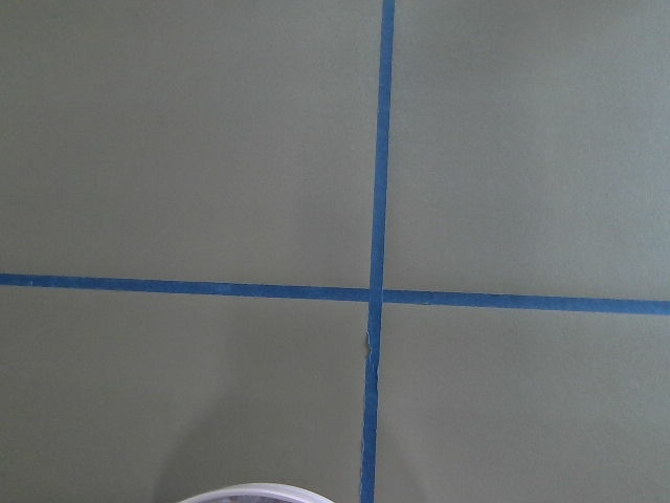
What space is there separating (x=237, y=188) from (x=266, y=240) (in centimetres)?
5.1

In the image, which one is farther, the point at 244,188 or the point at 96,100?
the point at 96,100

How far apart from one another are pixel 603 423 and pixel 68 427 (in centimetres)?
40.3

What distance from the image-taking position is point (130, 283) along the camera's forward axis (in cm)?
39.5

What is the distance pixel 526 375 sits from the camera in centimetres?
35.0

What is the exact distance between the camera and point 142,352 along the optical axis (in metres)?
0.385

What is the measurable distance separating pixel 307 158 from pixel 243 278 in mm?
110

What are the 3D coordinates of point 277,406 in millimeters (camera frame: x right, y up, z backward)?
(-44, -118, -366)

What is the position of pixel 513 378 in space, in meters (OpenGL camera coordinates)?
(0.128, -0.094, -0.351)

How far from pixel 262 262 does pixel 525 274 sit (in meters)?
0.202

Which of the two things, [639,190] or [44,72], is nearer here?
[639,190]

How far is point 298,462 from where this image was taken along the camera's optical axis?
35.8 centimetres

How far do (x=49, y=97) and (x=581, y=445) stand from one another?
51.7 centimetres

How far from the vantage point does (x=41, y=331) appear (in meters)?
0.397

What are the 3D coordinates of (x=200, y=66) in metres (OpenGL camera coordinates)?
(-0.118, 0.159, -0.420)

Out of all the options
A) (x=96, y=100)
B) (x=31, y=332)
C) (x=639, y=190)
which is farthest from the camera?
(x=96, y=100)

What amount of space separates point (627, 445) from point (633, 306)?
0.097 metres

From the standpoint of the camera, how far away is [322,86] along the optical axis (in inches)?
15.90

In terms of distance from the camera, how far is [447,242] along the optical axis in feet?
1.220

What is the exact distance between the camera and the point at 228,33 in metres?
0.422

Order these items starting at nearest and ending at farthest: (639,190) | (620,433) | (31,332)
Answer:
(620,433) → (639,190) → (31,332)

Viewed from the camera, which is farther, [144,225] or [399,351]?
[144,225]

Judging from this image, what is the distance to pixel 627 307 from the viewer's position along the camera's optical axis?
35.0 centimetres
